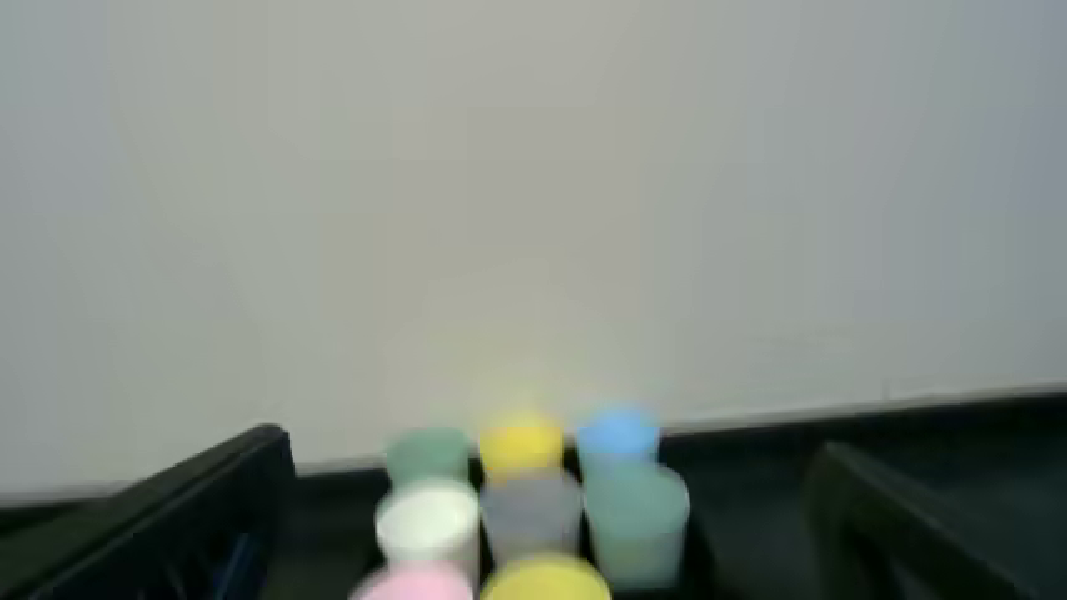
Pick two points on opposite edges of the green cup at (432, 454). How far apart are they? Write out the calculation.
True size ~ 7.9 cm
Endpoints: (385, 458), (468, 452)
Size in pixels = sqrt((468 - 385)**2 + (458 - 452)**2) = 83 px
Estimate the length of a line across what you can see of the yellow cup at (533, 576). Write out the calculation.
True size ~ 7.0 cm
Endpoints: (490, 576), (601, 576)
Size in pixels = 601 - 490 = 111 px
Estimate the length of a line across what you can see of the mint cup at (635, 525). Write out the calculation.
True size ~ 6.7 cm
Endpoints: (589, 525), (686, 525)
Size in pixels = 686 - 589 = 97 px
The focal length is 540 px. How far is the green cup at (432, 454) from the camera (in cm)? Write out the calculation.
Distance = focal length * true size / size in pixels = 540 * 7.9 / 83 = 51.4 cm
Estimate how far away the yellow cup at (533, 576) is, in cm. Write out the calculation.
Distance = focal length * true size / size in pixels = 540 * 7.0 / 111 = 34.1 cm
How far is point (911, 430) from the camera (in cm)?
56.0
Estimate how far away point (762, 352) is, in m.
0.551
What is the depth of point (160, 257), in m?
0.518
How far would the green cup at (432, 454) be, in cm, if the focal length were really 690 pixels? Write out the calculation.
Distance = focal length * true size / size in pixels = 690 * 7.9 / 83 = 65.7 cm
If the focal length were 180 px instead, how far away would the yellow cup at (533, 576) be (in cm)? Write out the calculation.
Distance = focal length * true size / size in pixels = 180 * 7.0 / 111 = 11.4 cm
